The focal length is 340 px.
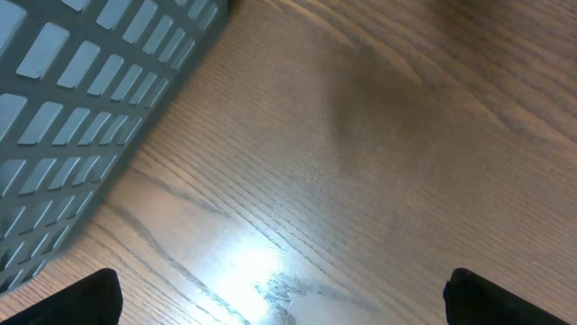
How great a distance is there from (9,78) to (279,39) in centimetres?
20.8

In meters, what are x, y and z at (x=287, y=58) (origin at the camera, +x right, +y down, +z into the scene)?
(-0.001, -0.090, 0.298)

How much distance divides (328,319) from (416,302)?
7.4 cm

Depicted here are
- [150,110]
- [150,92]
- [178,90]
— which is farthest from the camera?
[178,90]

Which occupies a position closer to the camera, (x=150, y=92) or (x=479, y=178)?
(x=150, y=92)

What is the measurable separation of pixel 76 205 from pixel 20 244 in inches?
1.93

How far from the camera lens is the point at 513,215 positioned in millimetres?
272

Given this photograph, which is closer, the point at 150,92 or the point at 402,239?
the point at 150,92

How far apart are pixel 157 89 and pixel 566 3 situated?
326 mm

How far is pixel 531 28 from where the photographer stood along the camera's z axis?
27.4 cm

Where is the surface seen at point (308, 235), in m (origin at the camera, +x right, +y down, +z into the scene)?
(0.017, 0.063, 0.291)

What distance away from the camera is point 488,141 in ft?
0.904

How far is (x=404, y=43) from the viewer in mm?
286

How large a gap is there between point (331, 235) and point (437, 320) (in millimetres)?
110

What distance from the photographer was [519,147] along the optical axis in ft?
0.895

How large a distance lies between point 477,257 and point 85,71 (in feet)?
1.000

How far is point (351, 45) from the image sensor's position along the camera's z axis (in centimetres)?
29.1

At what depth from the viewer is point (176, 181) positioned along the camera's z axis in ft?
1.010

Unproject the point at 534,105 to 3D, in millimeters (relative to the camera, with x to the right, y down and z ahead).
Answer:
(195, -45, 272)

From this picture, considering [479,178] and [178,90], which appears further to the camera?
[178,90]

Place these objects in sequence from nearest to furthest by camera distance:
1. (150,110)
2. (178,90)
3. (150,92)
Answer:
(150,92) < (150,110) < (178,90)

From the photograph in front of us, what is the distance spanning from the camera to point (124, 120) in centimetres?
24.1

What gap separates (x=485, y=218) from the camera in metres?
0.274
